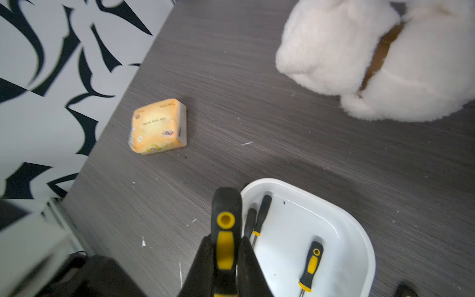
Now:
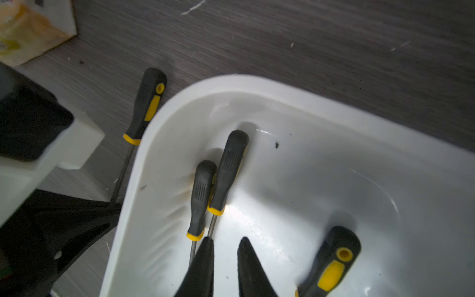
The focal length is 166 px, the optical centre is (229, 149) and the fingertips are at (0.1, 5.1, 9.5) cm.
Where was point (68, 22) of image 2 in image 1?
[184, 140]
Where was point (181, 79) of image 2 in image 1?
[239, 170]
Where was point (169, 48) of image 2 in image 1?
[234, 157]
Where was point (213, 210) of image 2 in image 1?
[255, 232]
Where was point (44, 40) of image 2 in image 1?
[172, 147]
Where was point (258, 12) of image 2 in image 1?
[274, 149]
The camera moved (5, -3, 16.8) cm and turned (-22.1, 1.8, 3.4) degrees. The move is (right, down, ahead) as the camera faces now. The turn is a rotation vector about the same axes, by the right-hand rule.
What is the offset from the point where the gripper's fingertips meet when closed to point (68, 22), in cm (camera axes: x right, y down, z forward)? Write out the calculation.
In image 1: (184, 140)
Lens distortion: small
Without the rotation = (184, 140) rotated by (22.1, -1.8, -3.4) degrees = (171, 74)
Shift in x = 171 - 68 = 103 px
Pixels from centre = 171 - 229 = -58 px
Depth = (focal length · move right - pixels from centre · move ahead) / shift = (166 · 5 - (-58) · 16.8) / 103 = (830 - (-974.4)) / 103 = 1804.4 / 103 = 17.5 cm
Right of the camera ≈ -16.9 cm
Down from the camera ≈ -12.5 cm
Offset = (right, down, depth) - fingertips = (-16.9, -12.5, 17.5) - (0.1, 5.1, 9.5) = (-17.0, -17.6, 8.0) cm
Between the fingers? no
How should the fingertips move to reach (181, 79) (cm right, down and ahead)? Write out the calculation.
In image 1: (239, 170)
Lens distortion: small
Without the rotation = (239, 170) rotated by (22.1, -1.8, -3.4) degrees = (233, 104)
Shift in x = 233 - 181 = 52 px
Pixels from centre = 233 - 229 = 4 px
Depth = (focal length · move right - pixels from centre · move ahead) / shift = (166 · 5 - 4 · 16.8) / 52 = (830 - 67.2) / 52 = 762.8 / 52 = 14.7 cm
Right of the camera ≈ -4.2 cm
Down from the camera ≈ -5.8 cm
Offset = (right, down, depth) - fingertips = (-4.2, -5.8, 14.7) - (0.1, 5.1, 9.5) = (-4.3, -10.9, 5.2) cm
Between the fingers? no
